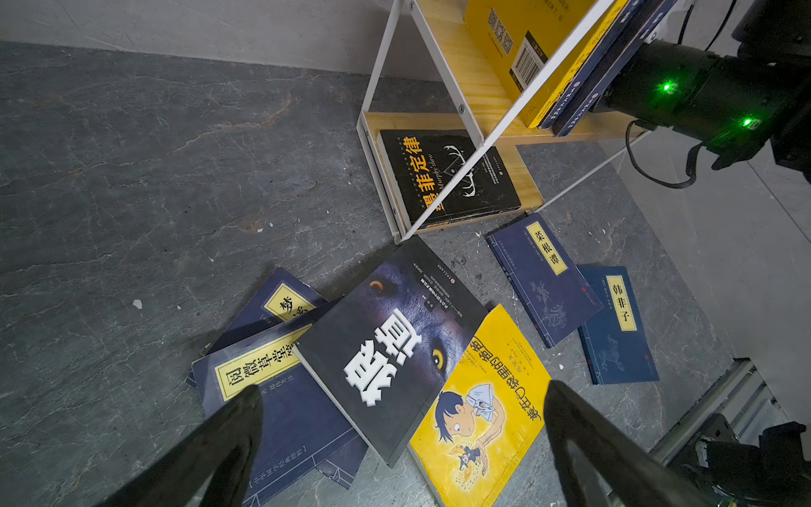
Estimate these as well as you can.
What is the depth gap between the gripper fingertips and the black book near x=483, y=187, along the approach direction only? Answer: 14.7 inches.
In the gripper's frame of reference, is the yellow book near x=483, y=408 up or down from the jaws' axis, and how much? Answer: 9.3 inches down.
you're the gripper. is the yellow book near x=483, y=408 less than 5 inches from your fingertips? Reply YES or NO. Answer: NO.
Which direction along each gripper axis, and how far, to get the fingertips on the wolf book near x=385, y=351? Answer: 0.7 inches left, 6.0 inches down, 6.5 inches forward.
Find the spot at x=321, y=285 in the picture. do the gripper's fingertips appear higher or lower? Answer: Lower.
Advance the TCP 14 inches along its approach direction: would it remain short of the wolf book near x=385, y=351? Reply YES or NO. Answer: NO.
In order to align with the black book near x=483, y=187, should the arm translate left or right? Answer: Right.
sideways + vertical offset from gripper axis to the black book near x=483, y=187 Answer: 5.1 inches right, 1.7 inches down.
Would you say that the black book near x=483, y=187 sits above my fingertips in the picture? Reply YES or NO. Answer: YES.
